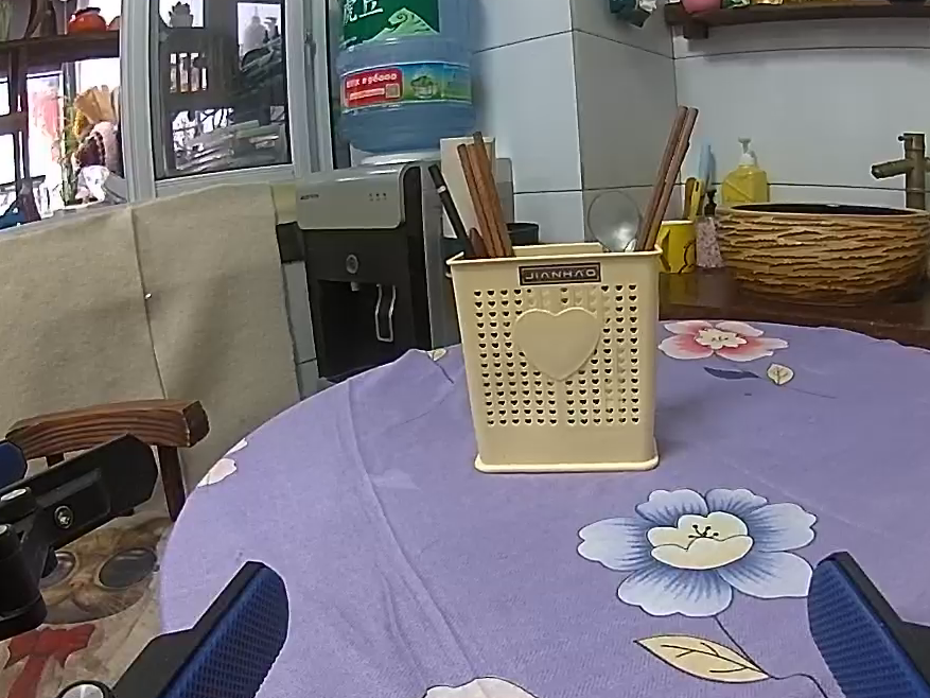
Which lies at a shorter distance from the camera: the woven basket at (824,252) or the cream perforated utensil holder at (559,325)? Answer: The cream perforated utensil holder is in front.
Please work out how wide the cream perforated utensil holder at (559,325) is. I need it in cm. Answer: Close to 13.0 centimeters.
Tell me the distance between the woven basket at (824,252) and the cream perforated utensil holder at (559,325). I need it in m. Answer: About 0.625 meters, straight-line.
